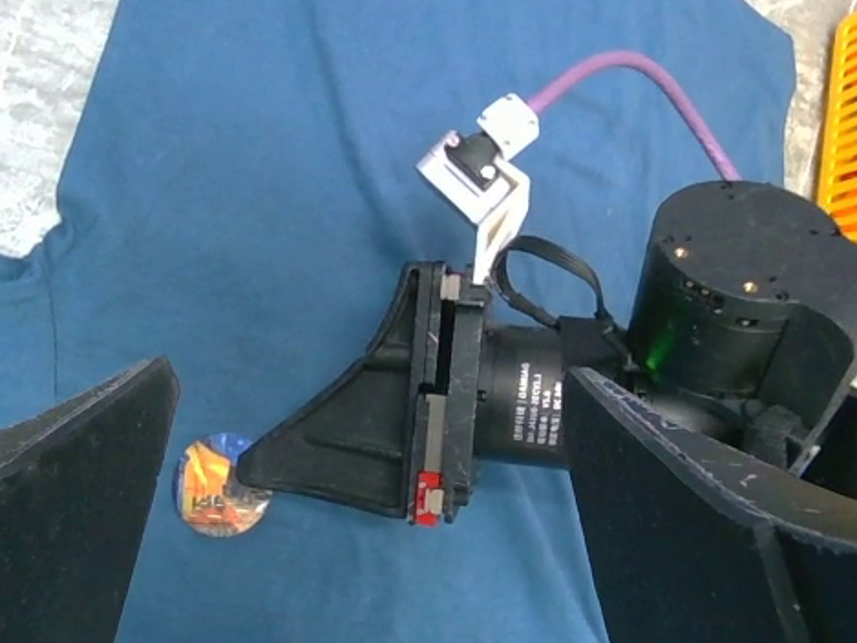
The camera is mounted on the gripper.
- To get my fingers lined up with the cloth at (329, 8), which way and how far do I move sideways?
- left 0.032 metres
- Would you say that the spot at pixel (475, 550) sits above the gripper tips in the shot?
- no
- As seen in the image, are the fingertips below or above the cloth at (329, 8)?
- below
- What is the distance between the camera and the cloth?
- 0.379 metres
